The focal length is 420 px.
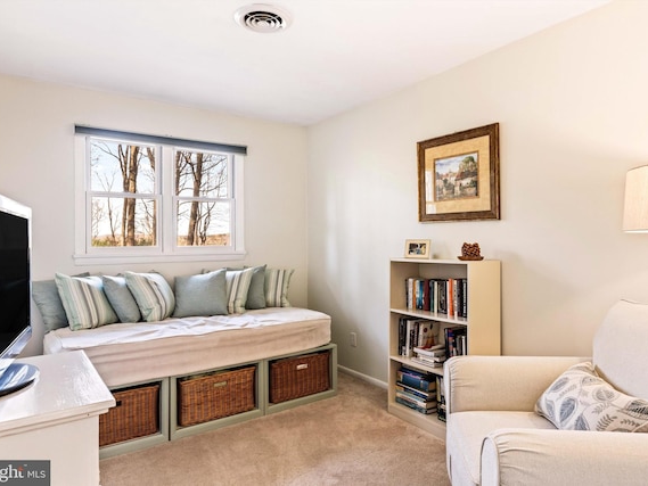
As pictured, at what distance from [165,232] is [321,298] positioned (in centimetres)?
157

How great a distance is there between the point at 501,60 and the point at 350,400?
2.59 metres

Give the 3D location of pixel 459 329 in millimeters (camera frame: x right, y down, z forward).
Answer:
(888, 566, 2725)

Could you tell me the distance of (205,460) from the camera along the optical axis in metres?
2.39

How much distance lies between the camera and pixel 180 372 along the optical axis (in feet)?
8.82

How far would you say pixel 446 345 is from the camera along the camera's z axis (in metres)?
2.70

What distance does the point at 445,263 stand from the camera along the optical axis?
2.71 metres

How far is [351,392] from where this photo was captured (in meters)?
3.41

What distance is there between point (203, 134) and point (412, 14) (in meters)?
2.22

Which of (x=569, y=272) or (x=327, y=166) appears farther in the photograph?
(x=327, y=166)

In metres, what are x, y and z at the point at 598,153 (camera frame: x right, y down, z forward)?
(1.41, -0.46, 2.13)

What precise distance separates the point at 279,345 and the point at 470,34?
2367 millimetres

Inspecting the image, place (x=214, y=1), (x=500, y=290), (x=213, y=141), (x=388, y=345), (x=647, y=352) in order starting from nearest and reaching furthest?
(x=647, y=352) < (x=214, y=1) < (x=500, y=290) < (x=388, y=345) < (x=213, y=141)

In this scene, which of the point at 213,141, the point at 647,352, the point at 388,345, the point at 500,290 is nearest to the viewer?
the point at 647,352

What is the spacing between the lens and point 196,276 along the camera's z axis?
11.5ft

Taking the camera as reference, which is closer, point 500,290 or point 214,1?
point 214,1

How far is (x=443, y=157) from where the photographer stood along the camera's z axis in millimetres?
2924

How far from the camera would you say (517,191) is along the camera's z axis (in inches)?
98.2

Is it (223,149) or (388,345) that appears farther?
(223,149)

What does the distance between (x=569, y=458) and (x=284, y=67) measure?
2.65 metres

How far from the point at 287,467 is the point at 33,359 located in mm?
1352

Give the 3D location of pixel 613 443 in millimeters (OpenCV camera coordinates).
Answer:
(843, 584, 1201)

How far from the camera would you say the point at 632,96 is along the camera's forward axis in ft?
6.58
